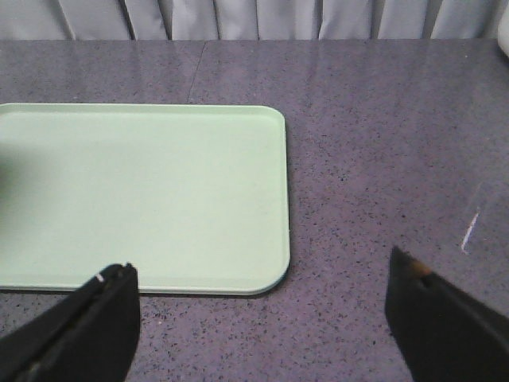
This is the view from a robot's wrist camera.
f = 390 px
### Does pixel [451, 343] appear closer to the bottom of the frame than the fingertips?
Yes.

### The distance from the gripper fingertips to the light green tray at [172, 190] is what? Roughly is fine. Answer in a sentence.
From the end effector fingertips to the light green tray it is 281mm.

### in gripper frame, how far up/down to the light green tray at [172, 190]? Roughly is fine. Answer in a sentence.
The up/down offset of the light green tray at [172, 190] from the tool axis, in the tool frame, is 72mm down.

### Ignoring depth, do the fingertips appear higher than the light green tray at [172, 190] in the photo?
No.

